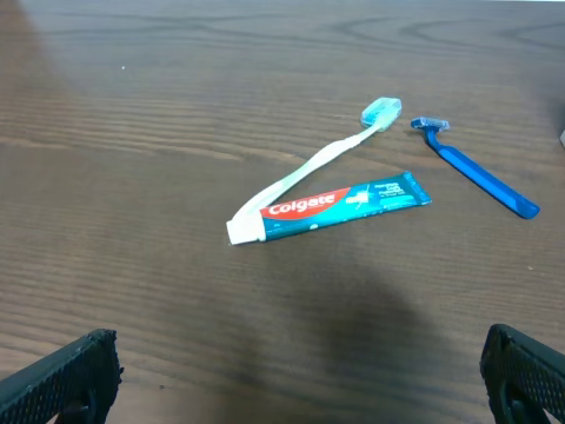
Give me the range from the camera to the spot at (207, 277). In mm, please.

About 251 mm

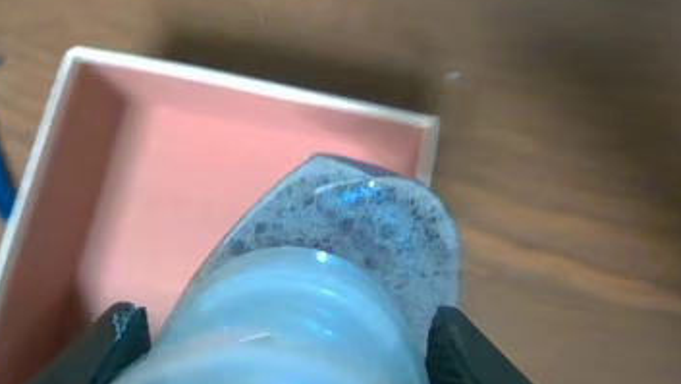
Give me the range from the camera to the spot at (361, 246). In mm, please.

About 110 mm

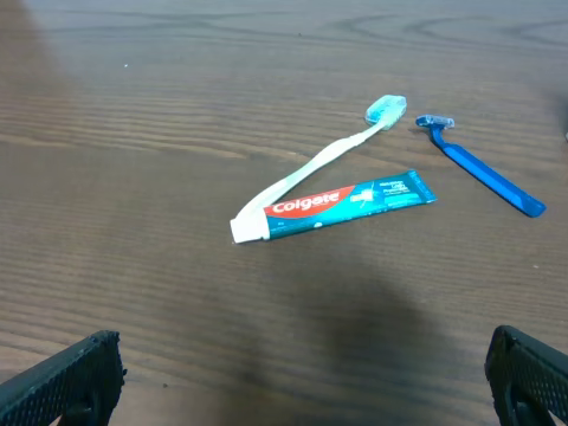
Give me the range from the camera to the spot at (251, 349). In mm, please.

About 218 mm

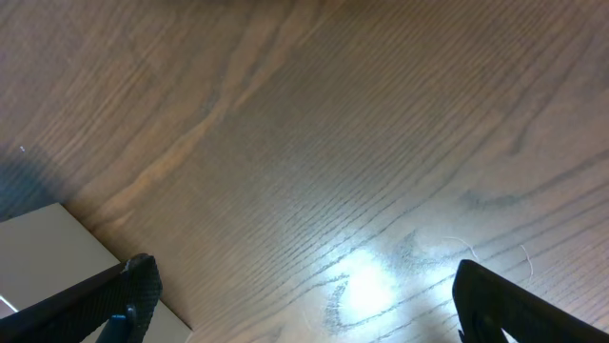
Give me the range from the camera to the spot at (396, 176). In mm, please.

About 260 mm

